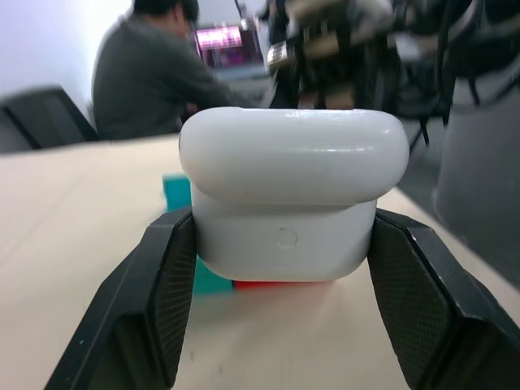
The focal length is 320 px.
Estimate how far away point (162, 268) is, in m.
0.065
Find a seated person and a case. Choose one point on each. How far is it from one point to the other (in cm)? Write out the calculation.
Seated person: pixel (146, 82), depth: about 90.0 cm
Case: pixel (284, 219), depth: about 8.2 cm
Difference across the image: about 46.2 cm
Depth difference = 90.0 - 8.2 = 81.8 cm
Total distance = sqrt(difference across the image^2 + depth difference^2) = sqrt(46.2^2 + 81.8^2) = 93.9 cm
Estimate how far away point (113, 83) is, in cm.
90.2
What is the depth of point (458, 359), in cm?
6.0
